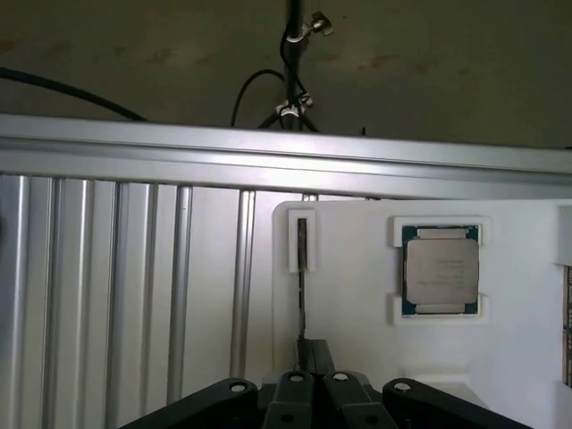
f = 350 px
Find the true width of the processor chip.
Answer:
roughly 0.043 meters
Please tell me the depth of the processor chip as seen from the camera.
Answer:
It's about 0.202 meters away.
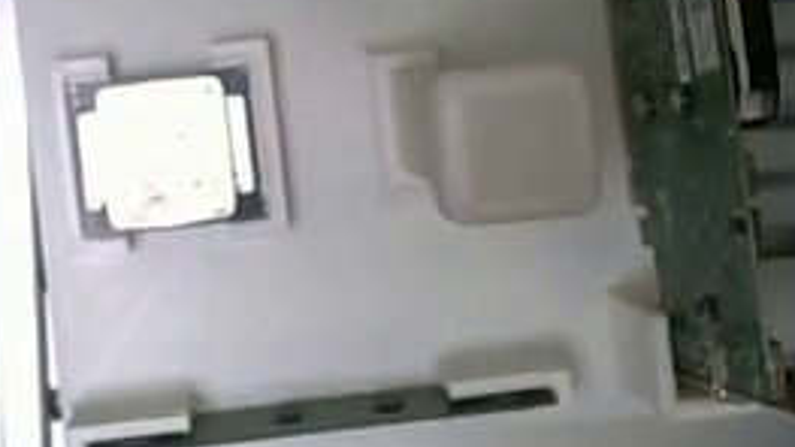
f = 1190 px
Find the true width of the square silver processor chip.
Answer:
roughly 0.051 meters
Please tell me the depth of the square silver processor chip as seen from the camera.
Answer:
It's about 0.348 meters away.
